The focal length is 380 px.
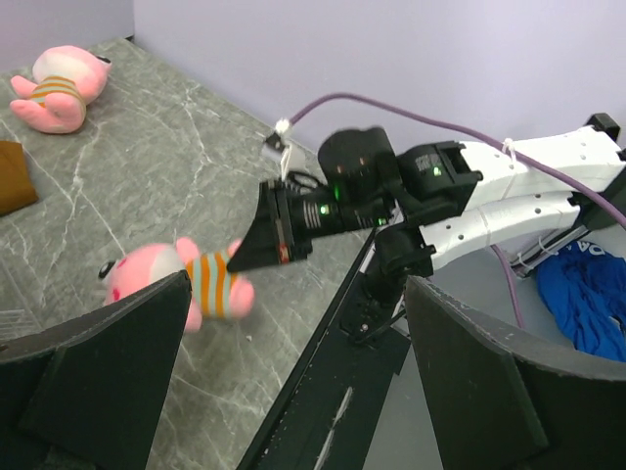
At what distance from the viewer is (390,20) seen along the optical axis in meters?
0.638

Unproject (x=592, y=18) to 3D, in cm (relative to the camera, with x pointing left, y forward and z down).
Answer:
(-38.9, 52.6, -30.4)

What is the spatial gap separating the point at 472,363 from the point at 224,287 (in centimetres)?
39.7

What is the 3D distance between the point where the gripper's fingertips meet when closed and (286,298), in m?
0.438

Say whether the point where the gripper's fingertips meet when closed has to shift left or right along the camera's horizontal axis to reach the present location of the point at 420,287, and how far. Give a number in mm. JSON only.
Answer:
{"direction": "right", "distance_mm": 43}

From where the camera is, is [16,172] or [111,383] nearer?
[111,383]

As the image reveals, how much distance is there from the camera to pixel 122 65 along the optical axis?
2.601ft

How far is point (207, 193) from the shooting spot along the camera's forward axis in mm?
655

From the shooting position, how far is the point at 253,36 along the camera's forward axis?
2.504ft

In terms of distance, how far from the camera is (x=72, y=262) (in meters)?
0.508

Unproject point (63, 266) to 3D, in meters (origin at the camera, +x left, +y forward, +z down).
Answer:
(0.328, 0.500, 0.039)

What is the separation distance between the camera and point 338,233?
43.7cm

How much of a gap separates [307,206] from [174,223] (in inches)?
10.58

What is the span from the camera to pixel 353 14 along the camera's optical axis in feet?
2.157

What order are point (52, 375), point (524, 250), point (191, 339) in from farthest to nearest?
point (524, 250) → point (191, 339) → point (52, 375)

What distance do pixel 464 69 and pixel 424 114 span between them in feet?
0.332

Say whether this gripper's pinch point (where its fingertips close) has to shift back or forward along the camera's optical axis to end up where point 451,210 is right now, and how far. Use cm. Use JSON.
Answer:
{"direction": "forward", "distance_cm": 24.8}

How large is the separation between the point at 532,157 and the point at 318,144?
0.513m

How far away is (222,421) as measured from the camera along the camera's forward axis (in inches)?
17.72

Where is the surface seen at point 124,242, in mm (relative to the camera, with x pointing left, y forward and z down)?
(270, 550, 7)

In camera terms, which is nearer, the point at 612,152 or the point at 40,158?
the point at 612,152

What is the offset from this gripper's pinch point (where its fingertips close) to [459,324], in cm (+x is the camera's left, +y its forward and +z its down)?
(-4.2, -5.5, 0.4)

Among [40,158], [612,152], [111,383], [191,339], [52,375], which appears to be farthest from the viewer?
[40,158]

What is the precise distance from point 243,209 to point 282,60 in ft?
1.091

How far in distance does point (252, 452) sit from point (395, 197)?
33.3cm

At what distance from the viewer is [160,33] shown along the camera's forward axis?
85.6cm

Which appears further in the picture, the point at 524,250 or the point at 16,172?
the point at 524,250
